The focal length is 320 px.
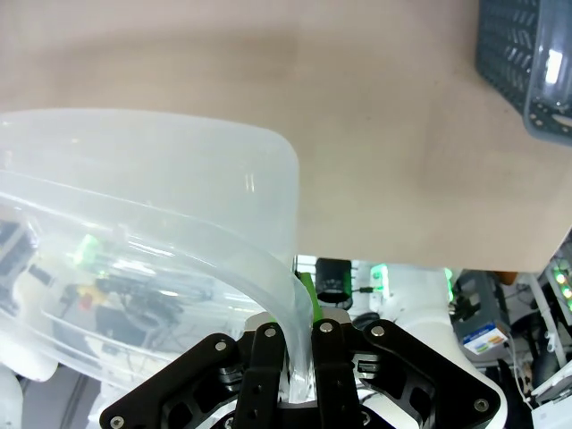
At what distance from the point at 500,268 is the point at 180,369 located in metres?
0.53

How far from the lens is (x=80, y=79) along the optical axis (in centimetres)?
31.9

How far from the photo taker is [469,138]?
32.4cm

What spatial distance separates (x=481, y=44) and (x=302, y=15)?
18.3 centimetres

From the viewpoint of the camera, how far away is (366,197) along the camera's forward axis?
39.5 centimetres

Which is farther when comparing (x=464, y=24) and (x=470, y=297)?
(x=470, y=297)

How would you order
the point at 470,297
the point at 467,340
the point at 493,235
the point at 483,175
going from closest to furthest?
the point at 483,175 → the point at 493,235 → the point at 467,340 → the point at 470,297

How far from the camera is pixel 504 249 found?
0.43m

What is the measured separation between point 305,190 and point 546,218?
0.37 meters

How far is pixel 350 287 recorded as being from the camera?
0.64m

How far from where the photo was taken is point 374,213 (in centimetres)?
40.8

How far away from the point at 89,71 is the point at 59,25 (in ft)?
0.26

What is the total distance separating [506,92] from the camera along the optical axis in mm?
219

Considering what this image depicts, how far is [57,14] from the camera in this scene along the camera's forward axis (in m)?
0.26

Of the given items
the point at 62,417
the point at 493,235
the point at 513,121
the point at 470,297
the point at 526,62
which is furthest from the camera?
the point at 62,417

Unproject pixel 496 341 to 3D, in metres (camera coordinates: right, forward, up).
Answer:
(1.065, 1.323, -0.611)

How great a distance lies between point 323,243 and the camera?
45.4cm

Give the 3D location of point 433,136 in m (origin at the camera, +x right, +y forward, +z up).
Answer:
(0.164, 0.330, 0.095)

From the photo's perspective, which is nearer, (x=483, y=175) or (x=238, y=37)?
(x=238, y=37)

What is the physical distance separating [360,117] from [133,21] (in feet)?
0.88

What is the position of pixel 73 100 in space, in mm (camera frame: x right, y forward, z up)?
(-276, 337, 157)

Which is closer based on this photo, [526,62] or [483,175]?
[526,62]

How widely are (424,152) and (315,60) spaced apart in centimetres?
16.0
